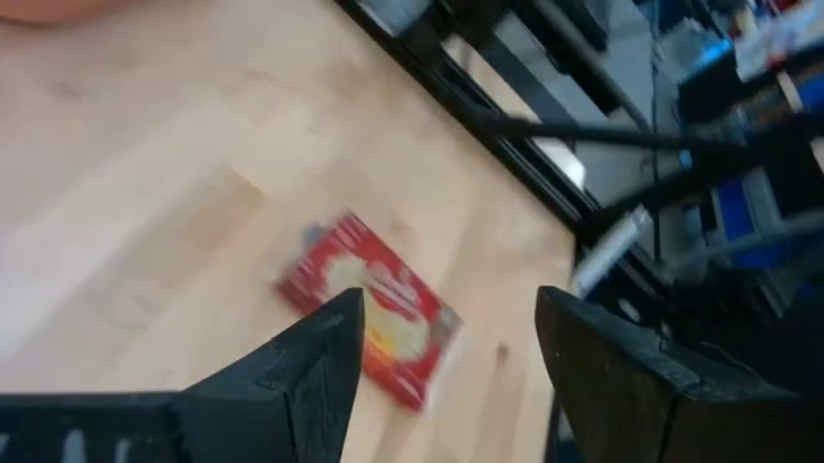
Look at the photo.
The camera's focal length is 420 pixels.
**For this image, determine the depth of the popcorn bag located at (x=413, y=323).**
roughly 377 millimeters

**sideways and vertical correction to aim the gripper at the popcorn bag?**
left by 12 millimeters, down by 148 millimeters

